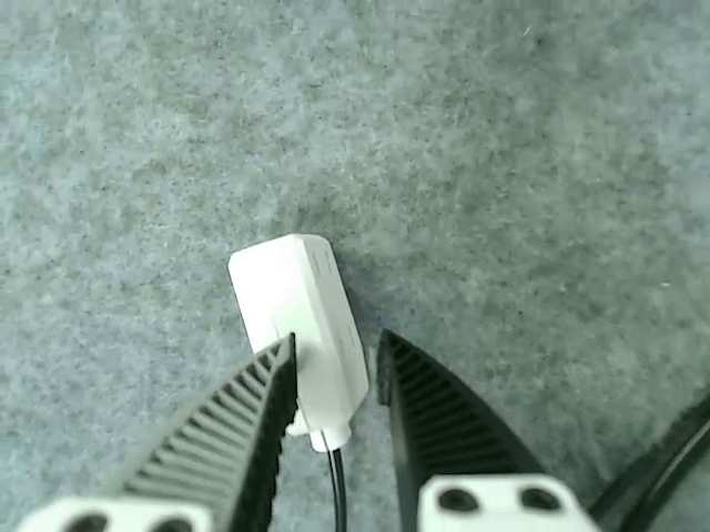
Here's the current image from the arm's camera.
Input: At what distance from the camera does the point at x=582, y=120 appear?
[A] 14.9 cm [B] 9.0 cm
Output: [A] 14.9 cm
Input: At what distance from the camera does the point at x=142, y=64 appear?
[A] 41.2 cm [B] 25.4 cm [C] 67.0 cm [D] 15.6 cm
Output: [D] 15.6 cm
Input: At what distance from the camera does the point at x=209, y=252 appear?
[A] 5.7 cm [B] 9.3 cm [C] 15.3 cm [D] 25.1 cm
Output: [C] 15.3 cm
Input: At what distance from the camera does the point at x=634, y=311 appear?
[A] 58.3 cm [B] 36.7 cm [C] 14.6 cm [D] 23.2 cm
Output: [C] 14.6 cm
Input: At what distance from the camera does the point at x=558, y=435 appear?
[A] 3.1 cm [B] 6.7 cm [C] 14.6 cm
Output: [C] 14.6 cm
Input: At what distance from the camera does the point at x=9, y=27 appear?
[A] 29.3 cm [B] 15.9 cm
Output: [B] 15.9 cm
